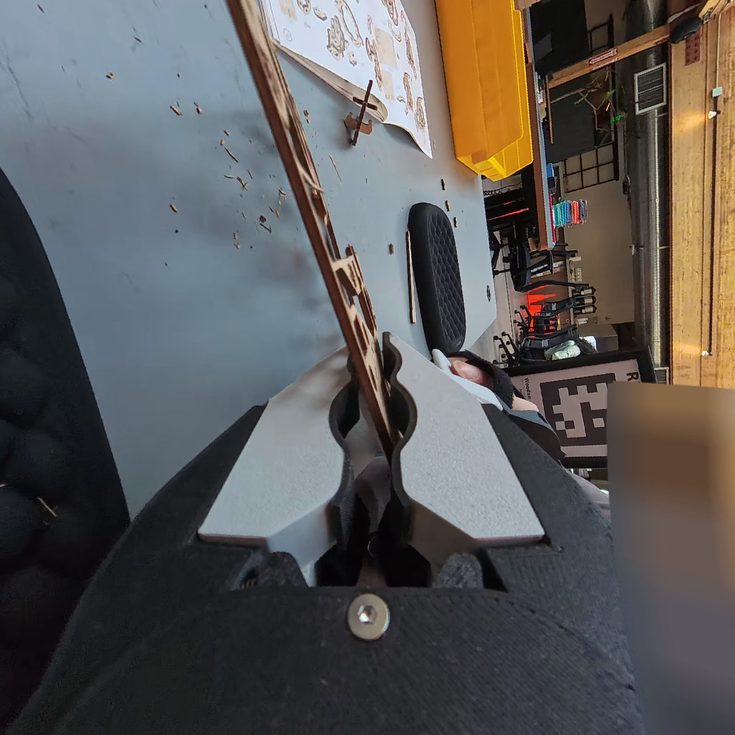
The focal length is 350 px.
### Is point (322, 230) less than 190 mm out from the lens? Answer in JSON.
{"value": true}

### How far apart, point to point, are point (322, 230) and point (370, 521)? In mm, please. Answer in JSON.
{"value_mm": 161}

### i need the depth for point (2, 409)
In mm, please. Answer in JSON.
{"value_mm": 90}

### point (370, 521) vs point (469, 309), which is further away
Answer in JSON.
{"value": "point (469, 309)"}

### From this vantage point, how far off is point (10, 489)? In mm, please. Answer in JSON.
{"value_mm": 91}

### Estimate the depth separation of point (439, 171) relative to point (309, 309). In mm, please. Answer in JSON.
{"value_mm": 265}

